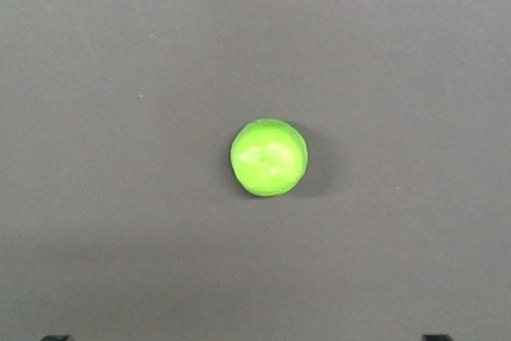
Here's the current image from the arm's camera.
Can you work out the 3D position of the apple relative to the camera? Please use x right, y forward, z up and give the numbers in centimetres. (-0.7, 56.7, -0.7)
